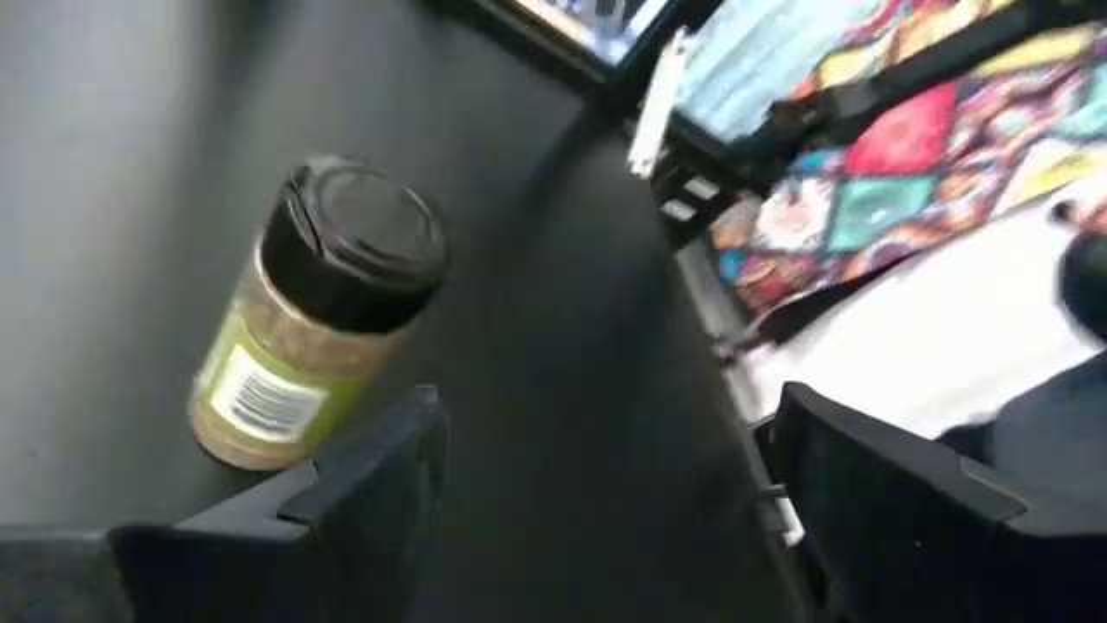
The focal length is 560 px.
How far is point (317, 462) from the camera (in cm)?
7.3
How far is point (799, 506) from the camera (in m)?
0.094
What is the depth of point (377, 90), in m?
0.364
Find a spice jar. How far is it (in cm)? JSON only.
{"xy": [343, 270], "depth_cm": 12.7}
